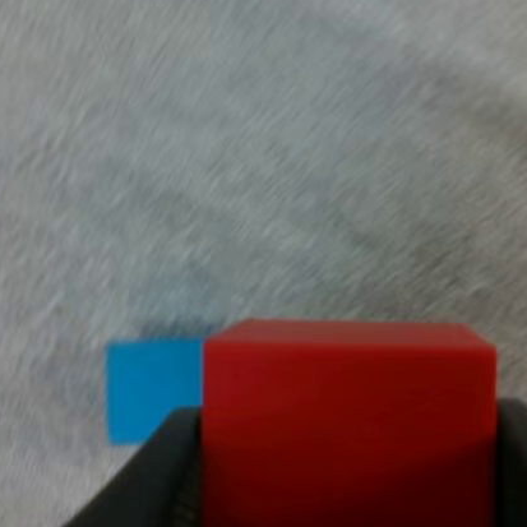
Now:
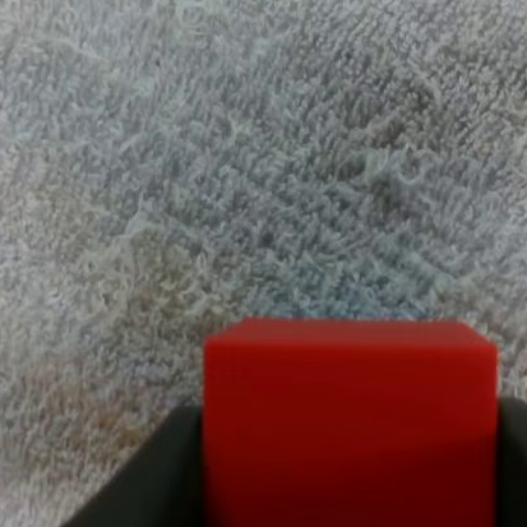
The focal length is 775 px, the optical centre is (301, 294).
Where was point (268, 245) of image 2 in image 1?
[132, 304]
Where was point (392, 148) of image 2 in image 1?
[197, 241]
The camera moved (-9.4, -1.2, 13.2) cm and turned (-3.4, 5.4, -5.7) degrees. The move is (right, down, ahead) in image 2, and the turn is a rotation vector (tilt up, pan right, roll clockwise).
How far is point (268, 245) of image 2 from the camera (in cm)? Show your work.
Same point in image 1: (132, 304)
Lens distortion: small
Without the rotation = (132, 304) rotated by (3.4, -5.4, 5.7) degrees = (56, 237)
Parallax in x = 56 - 268 = -212 px
Pixels from centre = 56 - 301 = -245 px
Depth = (focal length * move right - pixels from centre * move ahead) / parallax = (775 * (-9.4) - (-245) * 13.2) / (-212) = (-7285 - (-3234)) / (-212) = -4051 / (-212) = 19.1 cm
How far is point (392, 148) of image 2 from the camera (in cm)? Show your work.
Same point in image 1: (197, 241)
Lens distortion: small
Without the rotation = (197, 241) rotated by (3.4, -5.4, 5.7) degrees = (129, 179)
Parallax in x = 129 - 392 = -263 px
Pixels from centre = 129 - 301 = -172 px
Depth = (focal length * move right - pixels from centre * move ahead) / parallax = (775 * (-9.4) - (-172) * 13.2) / (-263) = (-7285 - (-2270.4)) / (-263) = -5014.6 / (-263) = 19.1 cm
